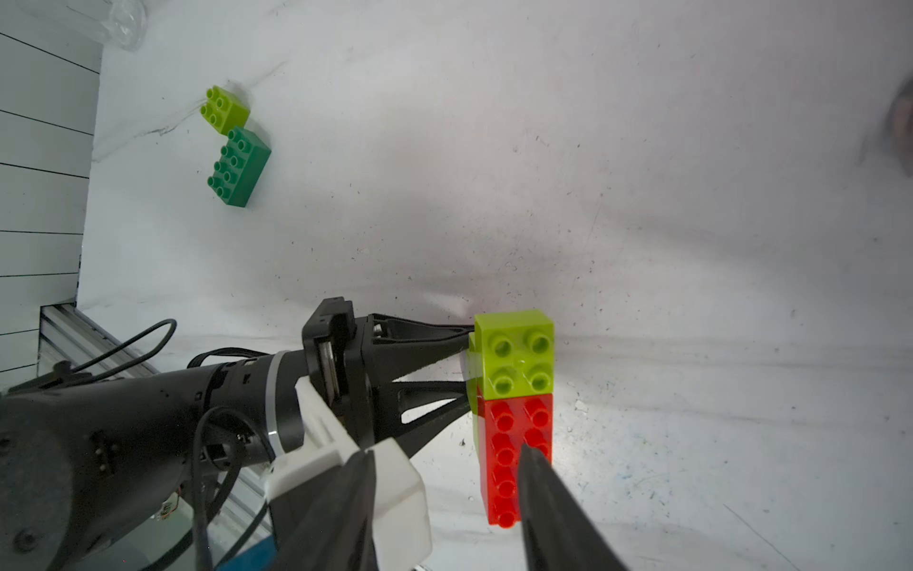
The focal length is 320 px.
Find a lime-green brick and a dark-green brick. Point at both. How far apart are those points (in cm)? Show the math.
Lime-green brick: pixel (225, 108), depth ≈ 30.3 cm
Dark-green brick: pixel (239, 165), depth ≈ 29.9 cm
Gap in the image plane ≈ 5.4 cm
Depth gap = 30.3 − 29.9 = 0.4 cm
Distance = √(gap in the image plane² + depth gap²) = √(5.4² + 0.4²) = 5.4 cm
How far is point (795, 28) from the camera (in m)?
0.175
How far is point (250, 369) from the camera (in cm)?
18.2
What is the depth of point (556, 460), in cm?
23.6
